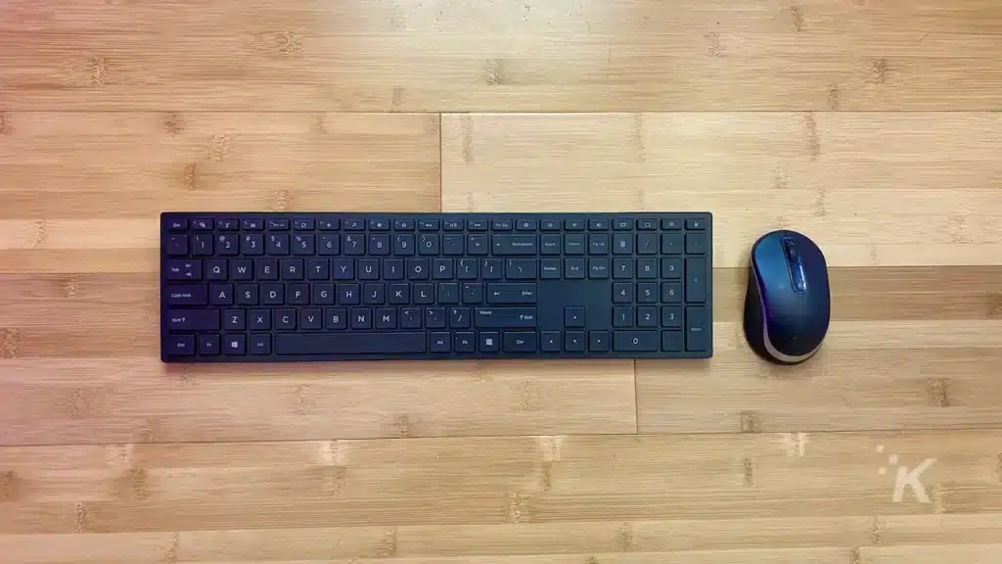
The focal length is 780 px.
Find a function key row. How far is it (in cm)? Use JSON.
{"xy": [428, 226], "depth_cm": 60.8}
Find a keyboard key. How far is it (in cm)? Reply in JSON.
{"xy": [348, 345], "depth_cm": 60.4}
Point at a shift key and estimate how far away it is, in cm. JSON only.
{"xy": [504, 317], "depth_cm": 60.9}
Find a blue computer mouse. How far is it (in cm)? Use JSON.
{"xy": [787, 298], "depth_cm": 58.6}
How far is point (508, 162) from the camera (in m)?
0.623
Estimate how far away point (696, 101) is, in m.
0.629
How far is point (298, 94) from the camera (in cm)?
62.1
